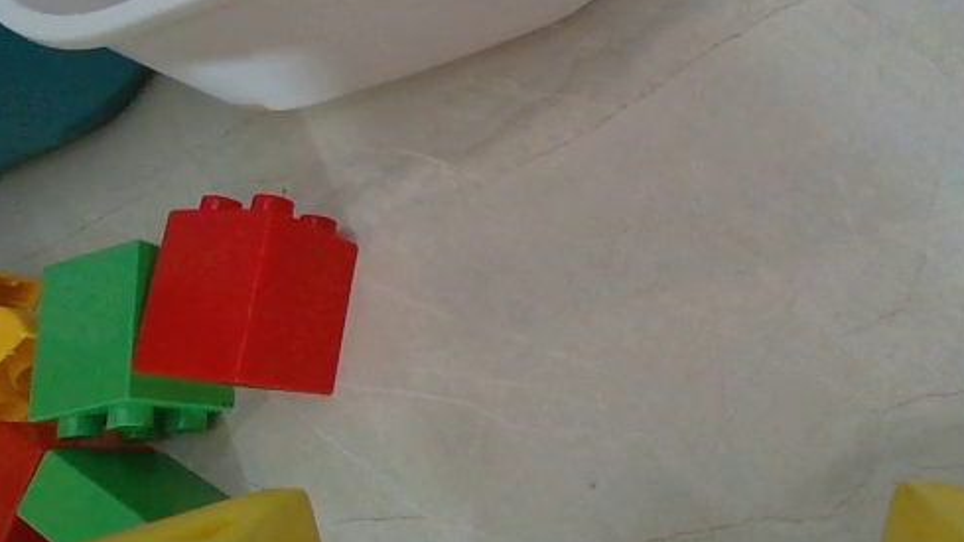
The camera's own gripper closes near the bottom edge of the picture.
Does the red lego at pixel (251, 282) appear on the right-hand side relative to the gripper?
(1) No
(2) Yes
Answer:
1
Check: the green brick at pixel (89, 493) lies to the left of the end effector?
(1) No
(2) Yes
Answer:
2
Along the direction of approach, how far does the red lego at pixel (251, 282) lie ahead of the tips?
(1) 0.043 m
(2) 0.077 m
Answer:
2
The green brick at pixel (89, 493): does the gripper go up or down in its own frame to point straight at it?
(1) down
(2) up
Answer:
1
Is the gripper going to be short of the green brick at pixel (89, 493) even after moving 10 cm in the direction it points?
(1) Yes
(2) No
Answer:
2
